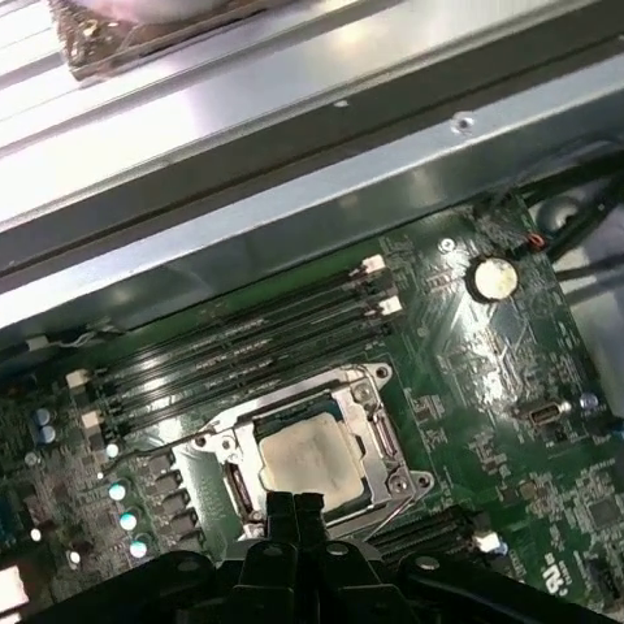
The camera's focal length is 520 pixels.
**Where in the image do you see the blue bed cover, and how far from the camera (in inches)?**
No blue bed cover in view.

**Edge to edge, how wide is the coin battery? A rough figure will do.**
1 inch.

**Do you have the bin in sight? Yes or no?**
No.

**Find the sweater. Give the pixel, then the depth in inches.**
Not in view.

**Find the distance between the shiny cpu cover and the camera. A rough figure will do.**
9 inches.

